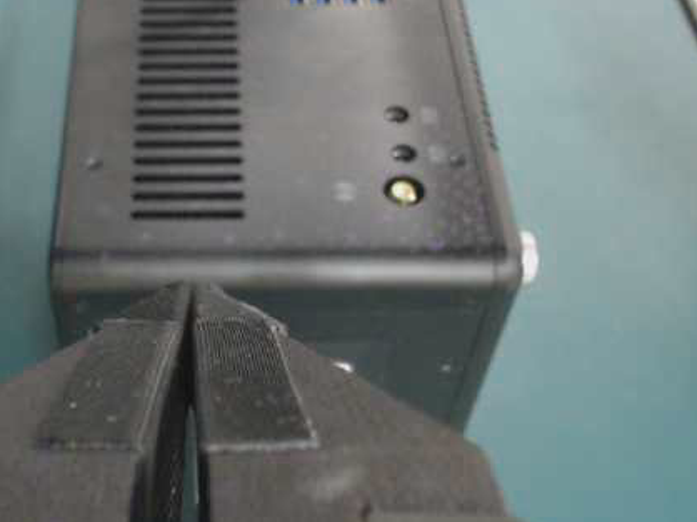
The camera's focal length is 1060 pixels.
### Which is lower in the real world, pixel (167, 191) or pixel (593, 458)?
Pixel (593, 458)

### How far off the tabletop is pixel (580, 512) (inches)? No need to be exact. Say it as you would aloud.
Zero inches

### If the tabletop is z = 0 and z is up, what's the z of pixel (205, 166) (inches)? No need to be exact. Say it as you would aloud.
Eight inches

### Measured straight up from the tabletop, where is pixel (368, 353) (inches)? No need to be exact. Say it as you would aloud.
Six inches

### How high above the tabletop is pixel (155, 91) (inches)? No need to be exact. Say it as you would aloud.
Eight inches

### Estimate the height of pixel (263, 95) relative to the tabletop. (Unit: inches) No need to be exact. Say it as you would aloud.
Eight inches

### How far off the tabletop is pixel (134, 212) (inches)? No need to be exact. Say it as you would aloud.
Eight inches

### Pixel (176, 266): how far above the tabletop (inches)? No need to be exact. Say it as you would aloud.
Eight inches

